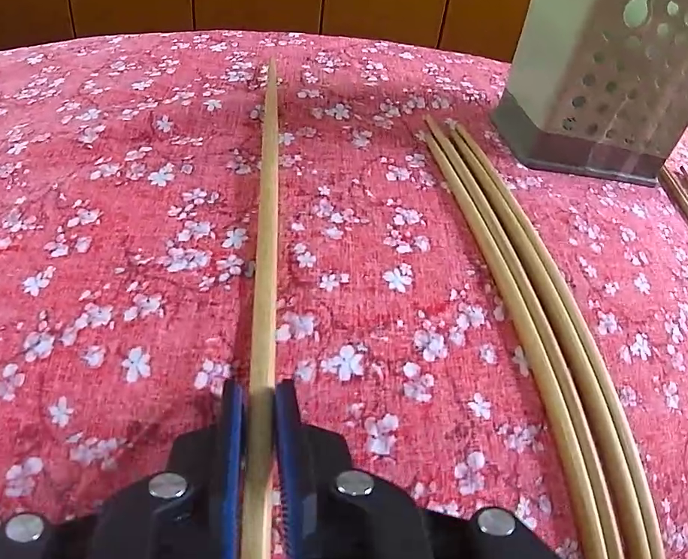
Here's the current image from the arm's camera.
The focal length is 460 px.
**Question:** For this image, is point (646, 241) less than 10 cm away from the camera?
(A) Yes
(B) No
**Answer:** (B) No

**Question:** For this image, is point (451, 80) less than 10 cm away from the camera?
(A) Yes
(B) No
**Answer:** (B) No

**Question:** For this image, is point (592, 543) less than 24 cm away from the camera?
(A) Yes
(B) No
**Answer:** (A) Yes

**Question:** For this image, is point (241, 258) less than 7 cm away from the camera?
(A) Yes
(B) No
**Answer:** (B) No

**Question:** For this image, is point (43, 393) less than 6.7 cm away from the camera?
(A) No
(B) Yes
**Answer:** (A) No

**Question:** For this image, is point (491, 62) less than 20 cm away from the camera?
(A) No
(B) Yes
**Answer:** (A) No

